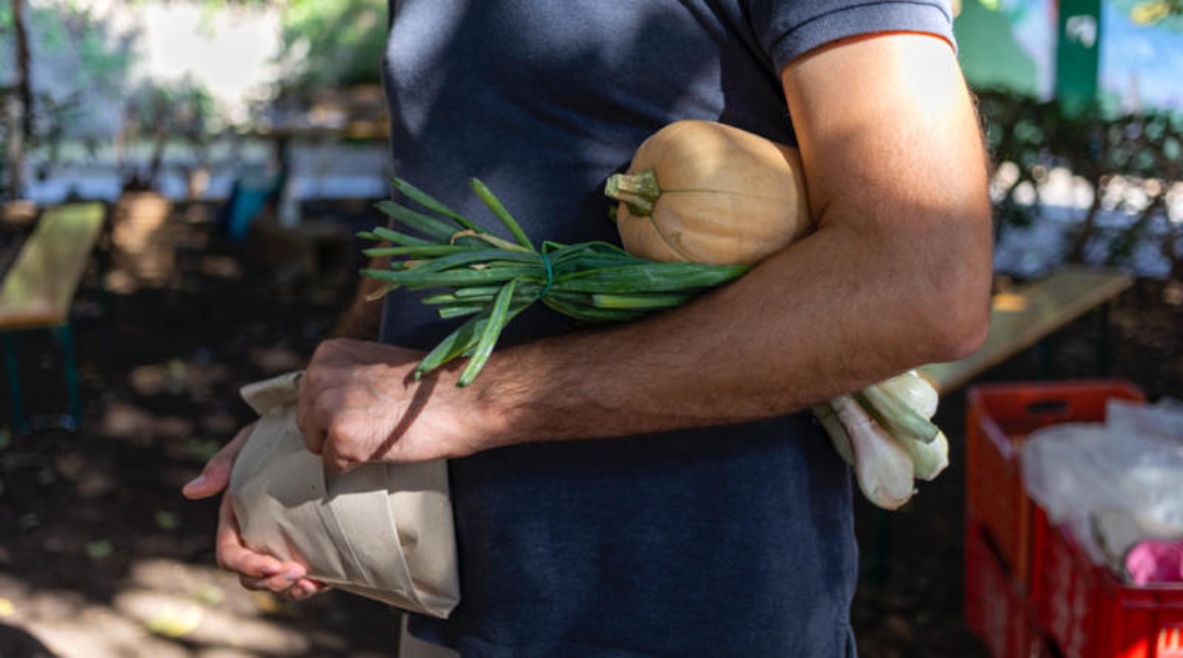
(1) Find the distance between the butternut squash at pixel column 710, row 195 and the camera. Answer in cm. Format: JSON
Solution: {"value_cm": 69.5}
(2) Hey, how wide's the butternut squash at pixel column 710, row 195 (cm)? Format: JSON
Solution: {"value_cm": 11.2}
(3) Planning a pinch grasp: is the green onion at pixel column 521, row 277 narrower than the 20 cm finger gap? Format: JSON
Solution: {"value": true}
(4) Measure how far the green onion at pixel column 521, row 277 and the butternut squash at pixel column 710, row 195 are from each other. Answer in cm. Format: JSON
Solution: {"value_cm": 12.1}
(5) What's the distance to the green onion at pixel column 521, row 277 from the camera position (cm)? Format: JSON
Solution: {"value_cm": 73.0}
